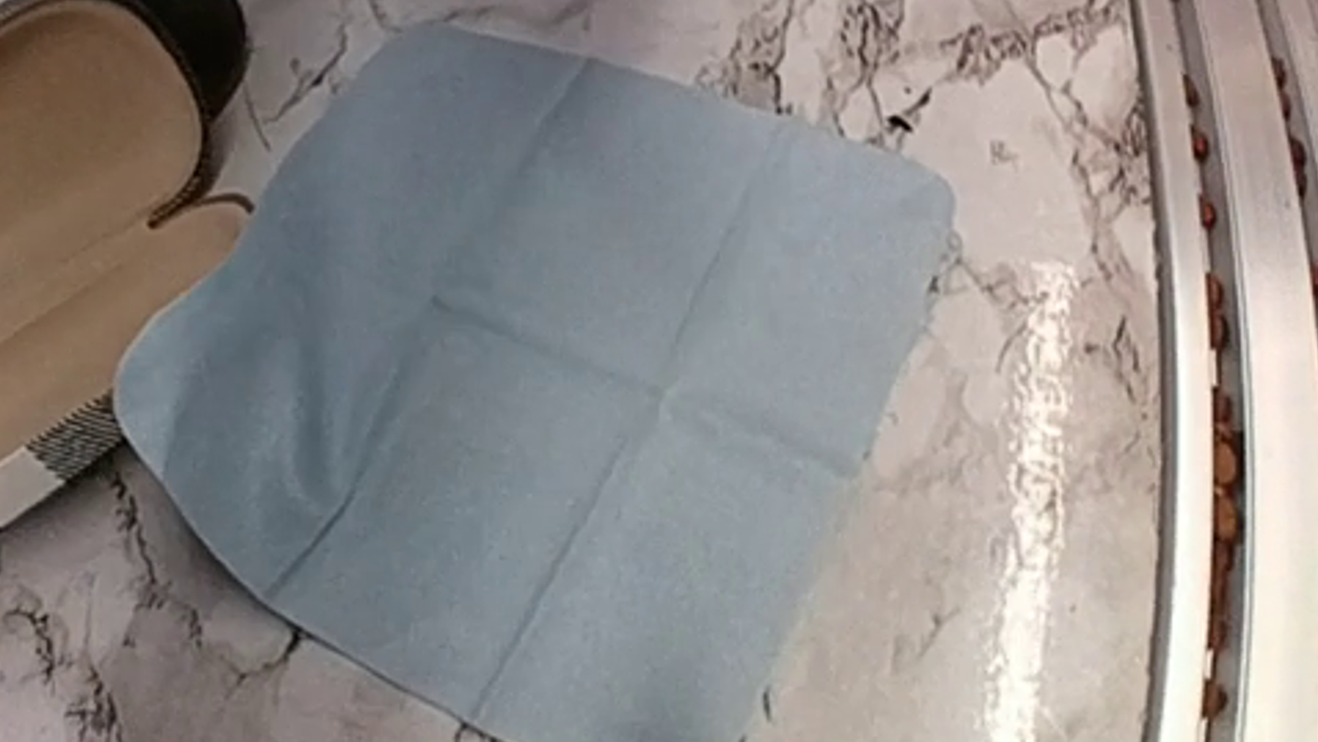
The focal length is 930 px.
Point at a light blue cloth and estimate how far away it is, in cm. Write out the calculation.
Location: (516, 398)
Edge pixels: (237, 247), (833, 510)
Span in the image = √((833 − 237)² + (510 − 247)²) = 651 px
Real span ≈ 11.4 cm
Distance from the camera = focal length × real span ÷ span in the image = 930 × 11.4 ÷ 651 = 16.3 cm
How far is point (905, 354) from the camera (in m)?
0.171
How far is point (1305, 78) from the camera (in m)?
0.200
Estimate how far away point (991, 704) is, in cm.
14.2
